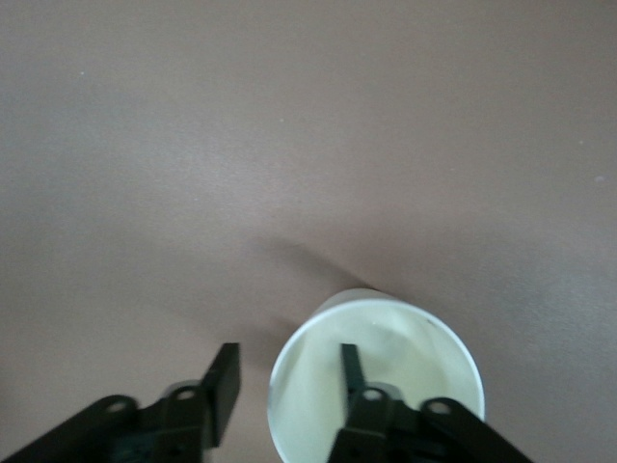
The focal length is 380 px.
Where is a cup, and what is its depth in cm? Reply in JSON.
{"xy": [410, 351], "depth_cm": 19.1}
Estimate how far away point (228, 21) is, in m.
0.213
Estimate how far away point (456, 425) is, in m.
0.100
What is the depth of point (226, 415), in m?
0.137
